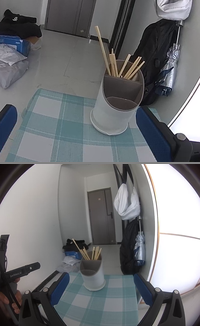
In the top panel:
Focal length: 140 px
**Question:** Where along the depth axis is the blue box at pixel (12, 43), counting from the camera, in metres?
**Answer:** 1.074m from the camera.

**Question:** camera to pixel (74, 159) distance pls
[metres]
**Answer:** Somewhere near 0.277m.

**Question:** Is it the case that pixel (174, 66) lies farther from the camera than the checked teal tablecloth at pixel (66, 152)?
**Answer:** Yes

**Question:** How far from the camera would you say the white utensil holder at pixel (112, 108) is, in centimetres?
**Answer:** 31.4cm, roughly.

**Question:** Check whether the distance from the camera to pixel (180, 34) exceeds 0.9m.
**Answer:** No

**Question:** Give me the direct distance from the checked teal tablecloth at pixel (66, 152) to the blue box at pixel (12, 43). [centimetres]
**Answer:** It comes to 117.5cm.

